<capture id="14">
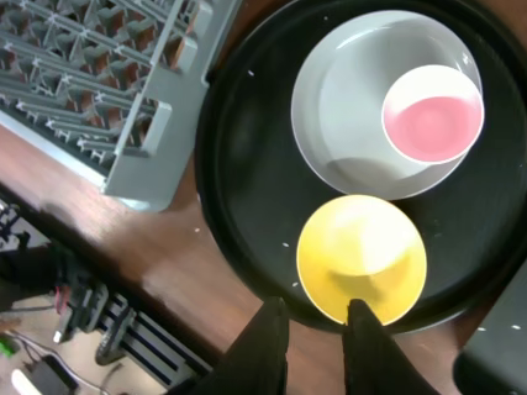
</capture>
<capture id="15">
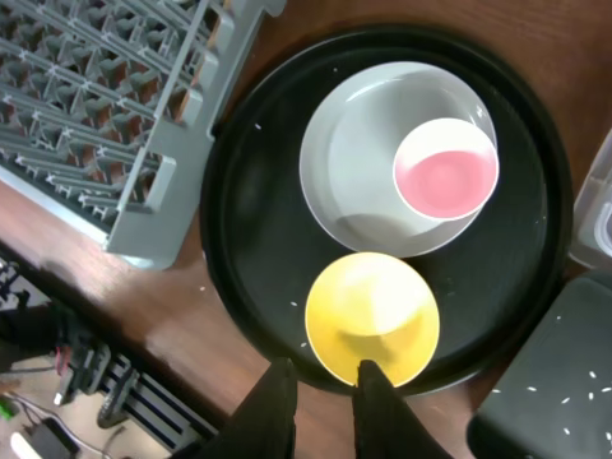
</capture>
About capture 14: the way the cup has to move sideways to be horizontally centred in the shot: left.
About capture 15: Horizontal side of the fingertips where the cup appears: right
